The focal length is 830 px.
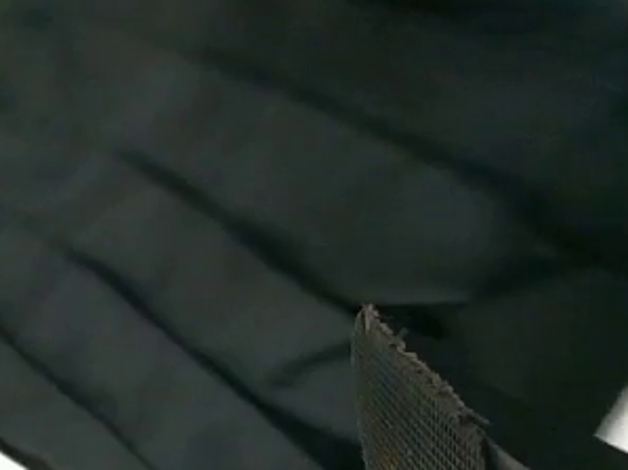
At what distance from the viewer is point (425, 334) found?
12.09 inches

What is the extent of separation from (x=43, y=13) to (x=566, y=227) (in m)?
0.20

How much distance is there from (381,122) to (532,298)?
0.08 m

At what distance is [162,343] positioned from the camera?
0.32 m

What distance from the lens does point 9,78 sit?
305 millimetres

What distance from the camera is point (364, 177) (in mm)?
300

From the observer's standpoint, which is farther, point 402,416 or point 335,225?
point 335,225

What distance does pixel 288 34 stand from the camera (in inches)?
11.55

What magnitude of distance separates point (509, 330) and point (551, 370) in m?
0.02

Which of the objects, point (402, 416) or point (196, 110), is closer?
point (402, 416)

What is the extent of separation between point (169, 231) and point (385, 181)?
8.3 cm

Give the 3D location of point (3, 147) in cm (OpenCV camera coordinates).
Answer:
(-12.2, -3.4, 31.2)

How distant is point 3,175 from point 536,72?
0.659ft

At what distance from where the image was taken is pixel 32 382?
0.33 metres

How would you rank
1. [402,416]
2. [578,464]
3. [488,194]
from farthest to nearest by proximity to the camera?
[488,194] > [402,416] > [578,464]

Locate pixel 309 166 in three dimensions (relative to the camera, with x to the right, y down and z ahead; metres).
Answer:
(-0.002, -0.025, 0.302)

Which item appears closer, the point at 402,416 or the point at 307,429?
the point at 402,416

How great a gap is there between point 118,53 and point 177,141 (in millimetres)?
40

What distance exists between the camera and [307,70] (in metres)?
0.29

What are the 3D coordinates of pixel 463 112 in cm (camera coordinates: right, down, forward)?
(5.0, -4.2, 29.4)

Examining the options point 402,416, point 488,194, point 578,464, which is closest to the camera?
point 578,464

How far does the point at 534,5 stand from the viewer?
28.6cm

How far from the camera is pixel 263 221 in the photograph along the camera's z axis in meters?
0.31
